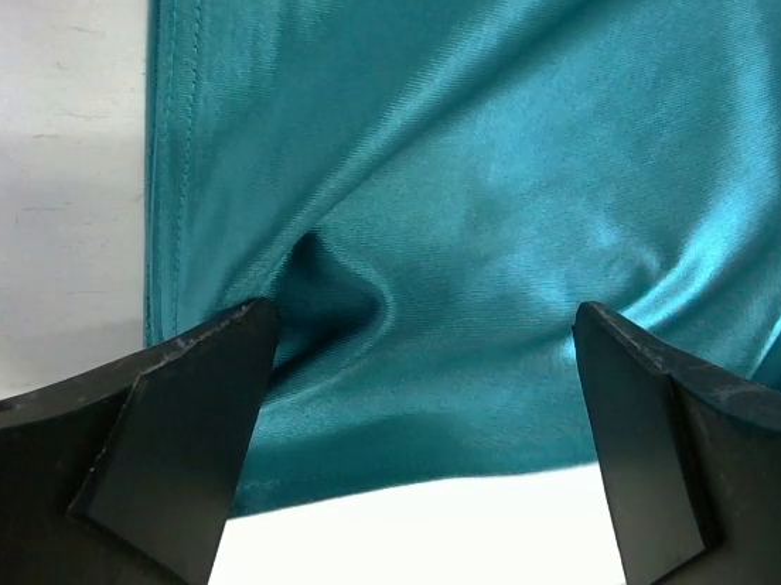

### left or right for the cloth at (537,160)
Right

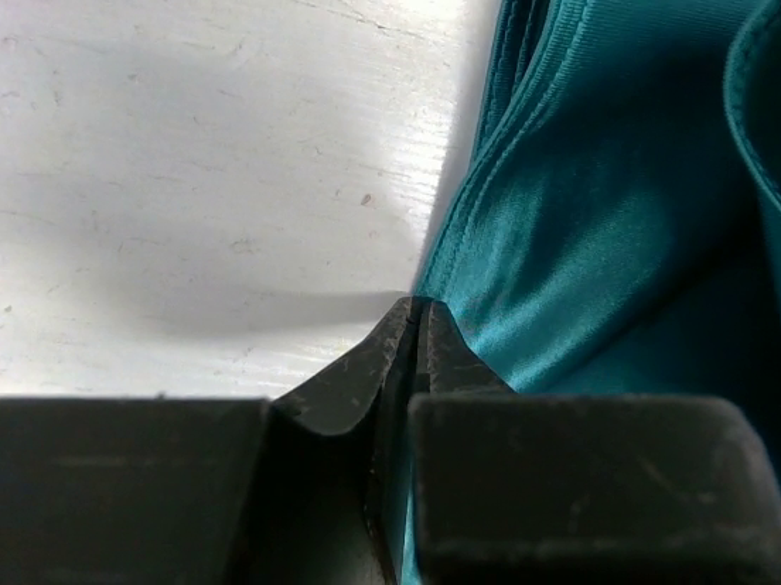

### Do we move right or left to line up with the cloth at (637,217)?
Right

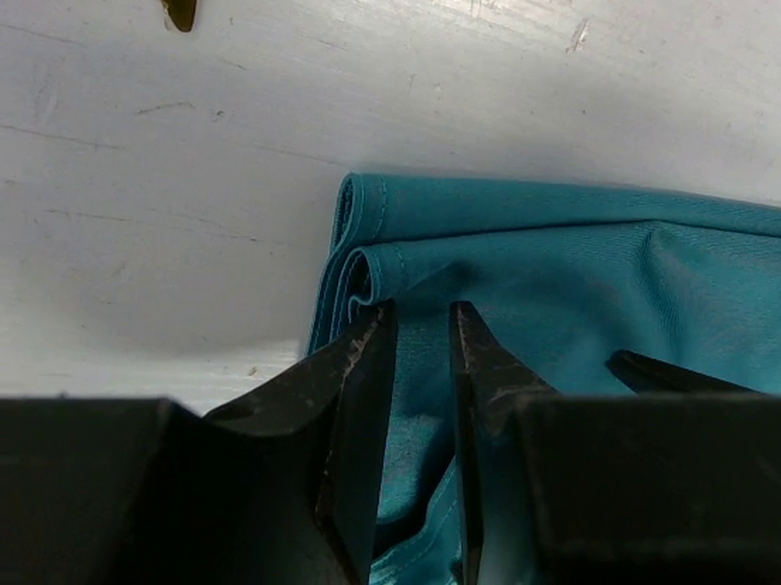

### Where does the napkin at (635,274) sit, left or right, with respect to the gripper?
Right

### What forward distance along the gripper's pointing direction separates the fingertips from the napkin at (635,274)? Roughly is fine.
2 cm

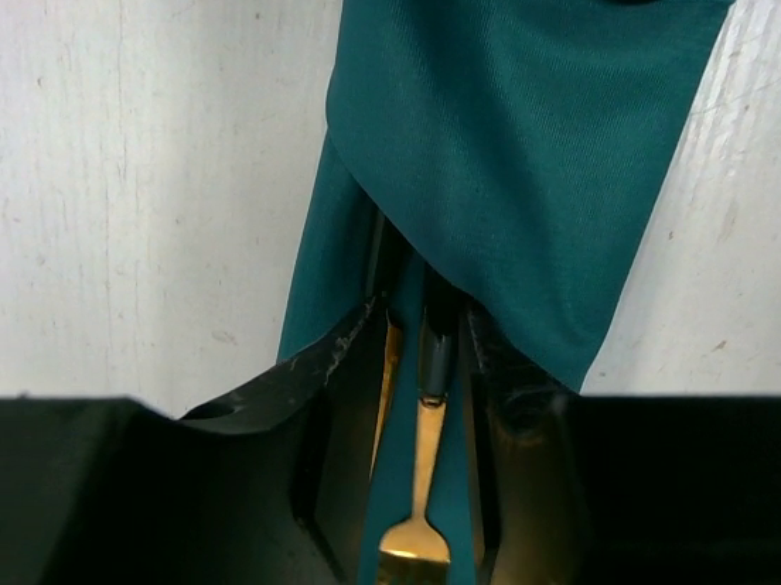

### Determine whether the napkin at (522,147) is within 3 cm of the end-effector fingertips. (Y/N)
N

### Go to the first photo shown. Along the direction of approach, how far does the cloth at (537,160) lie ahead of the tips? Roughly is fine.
4 cm

